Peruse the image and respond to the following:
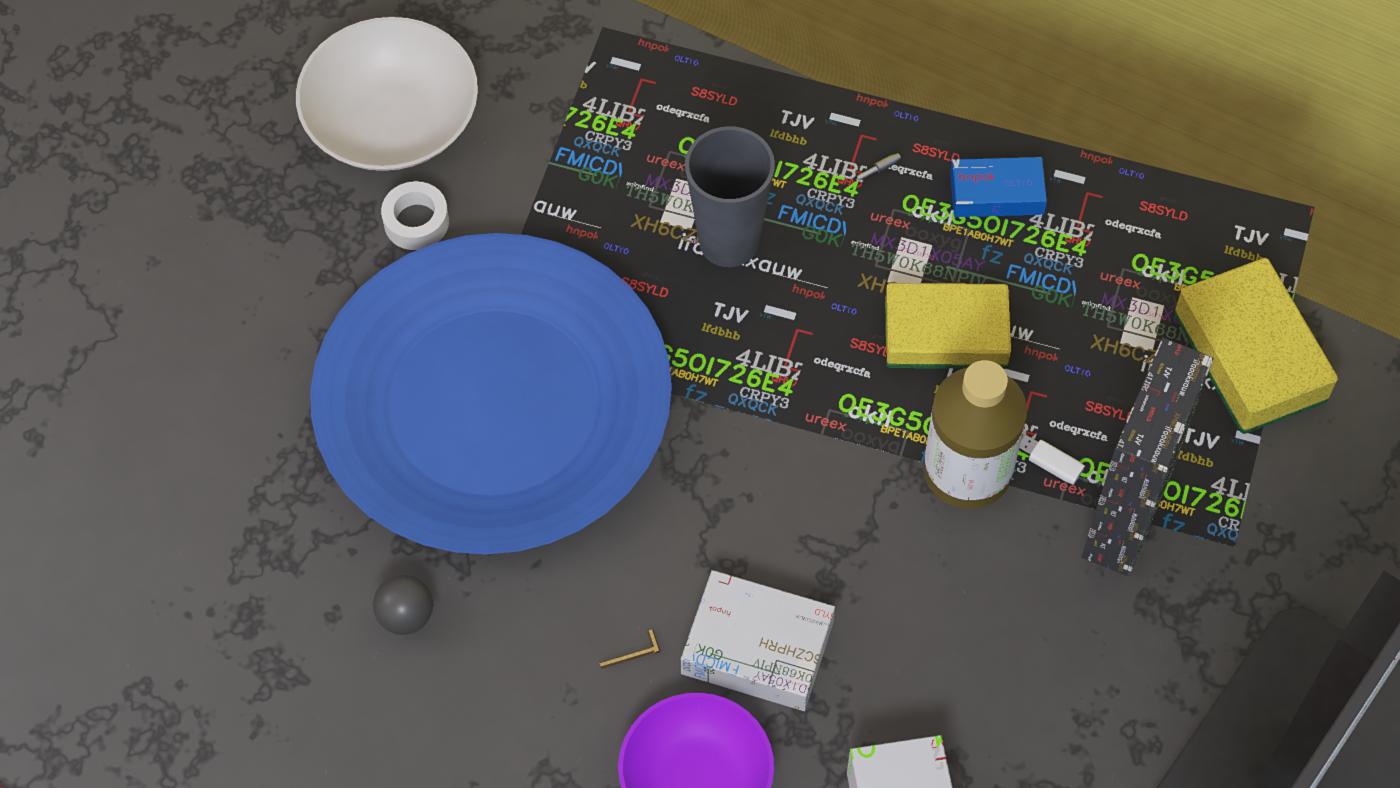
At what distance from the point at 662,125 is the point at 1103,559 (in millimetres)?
498

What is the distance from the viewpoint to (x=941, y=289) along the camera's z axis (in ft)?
6.460

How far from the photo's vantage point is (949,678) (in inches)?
73.10

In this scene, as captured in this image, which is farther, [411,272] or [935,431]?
[411,272]

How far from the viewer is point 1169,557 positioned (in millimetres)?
1899

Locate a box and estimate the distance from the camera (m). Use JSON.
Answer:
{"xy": [998, 187], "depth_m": 2.018}

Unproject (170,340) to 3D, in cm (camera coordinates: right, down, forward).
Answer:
(-40.2, -4.1, 198.5)

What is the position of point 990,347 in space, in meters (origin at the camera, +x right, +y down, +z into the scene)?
(0.216, -0.035, 1.946)

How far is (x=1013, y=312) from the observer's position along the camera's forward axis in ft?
6.534

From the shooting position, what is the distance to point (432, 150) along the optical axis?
2043 millimetres

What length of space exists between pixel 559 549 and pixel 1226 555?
1.591 feet

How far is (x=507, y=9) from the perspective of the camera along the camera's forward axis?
2.123 metres

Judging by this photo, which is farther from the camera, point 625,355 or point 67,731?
point 625,355

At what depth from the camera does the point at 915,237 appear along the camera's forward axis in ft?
6.635

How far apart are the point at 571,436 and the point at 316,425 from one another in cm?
18.8

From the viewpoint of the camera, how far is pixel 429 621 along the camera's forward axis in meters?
1.879

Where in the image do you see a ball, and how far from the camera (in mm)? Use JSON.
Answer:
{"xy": [402, 604], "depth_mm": 1841}

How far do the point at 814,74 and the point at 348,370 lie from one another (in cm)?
95.6

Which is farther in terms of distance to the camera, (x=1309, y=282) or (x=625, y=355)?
(x=1309, y=282)
